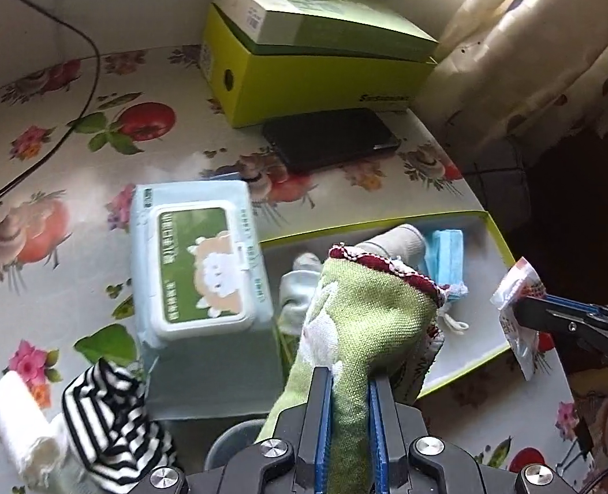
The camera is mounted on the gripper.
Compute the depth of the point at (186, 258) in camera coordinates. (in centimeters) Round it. 22 cm.
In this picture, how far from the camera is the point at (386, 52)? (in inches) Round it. 15 in.
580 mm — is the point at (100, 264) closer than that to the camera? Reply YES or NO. YES.
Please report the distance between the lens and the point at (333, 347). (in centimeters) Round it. 11 cm.
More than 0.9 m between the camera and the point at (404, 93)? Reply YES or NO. NO.
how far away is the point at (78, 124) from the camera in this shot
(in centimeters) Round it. 33 cm.
